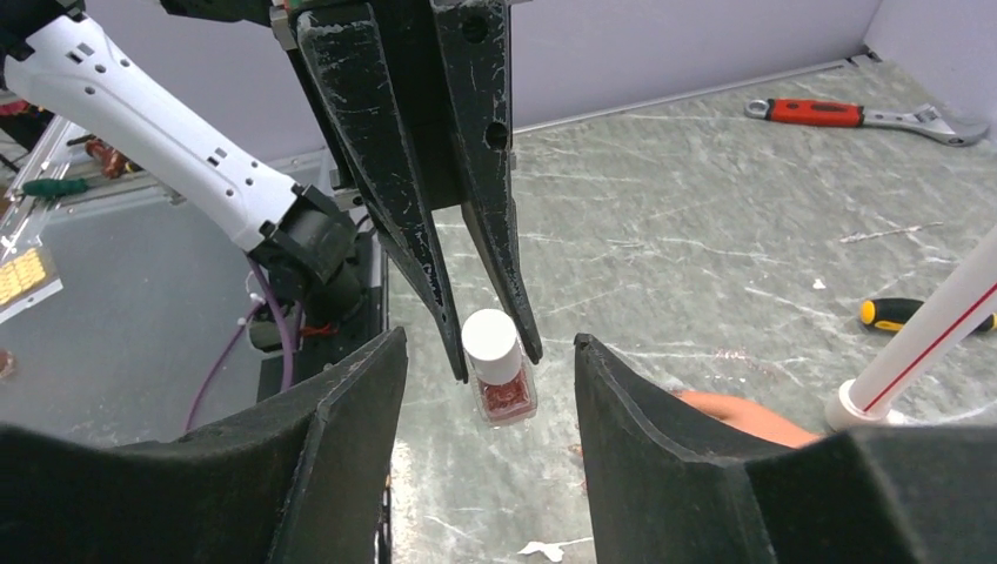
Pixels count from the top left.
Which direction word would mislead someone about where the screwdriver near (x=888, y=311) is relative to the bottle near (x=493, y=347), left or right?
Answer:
Left
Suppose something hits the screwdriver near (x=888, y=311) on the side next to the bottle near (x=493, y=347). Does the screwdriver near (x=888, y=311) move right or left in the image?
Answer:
Right
